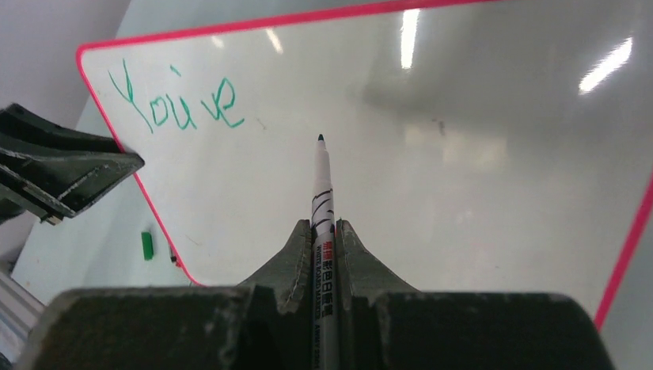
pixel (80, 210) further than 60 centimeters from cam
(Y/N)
N

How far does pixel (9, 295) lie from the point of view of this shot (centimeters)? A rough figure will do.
59 centimeters

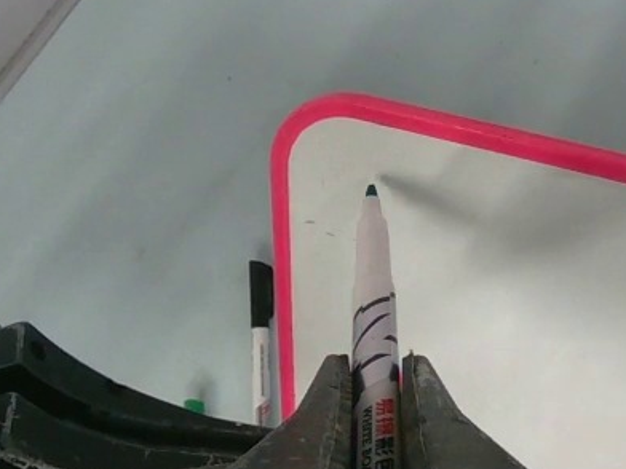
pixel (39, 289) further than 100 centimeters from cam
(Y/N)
N

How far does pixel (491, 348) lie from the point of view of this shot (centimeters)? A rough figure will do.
21 centimeters

